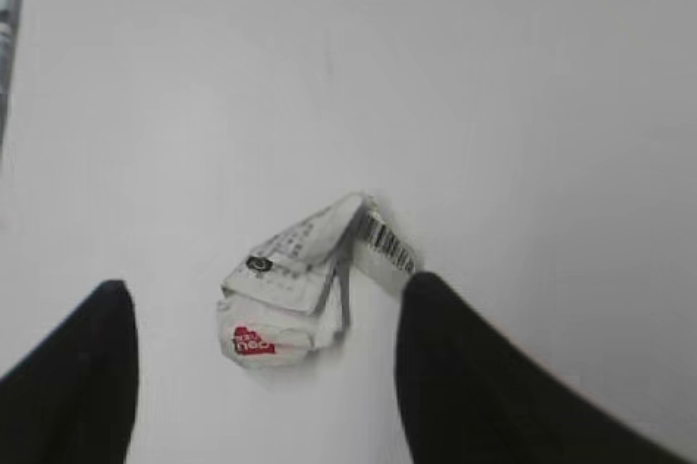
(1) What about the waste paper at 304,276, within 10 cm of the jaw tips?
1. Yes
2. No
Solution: 2
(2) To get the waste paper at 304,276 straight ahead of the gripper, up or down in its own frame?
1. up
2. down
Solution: 2
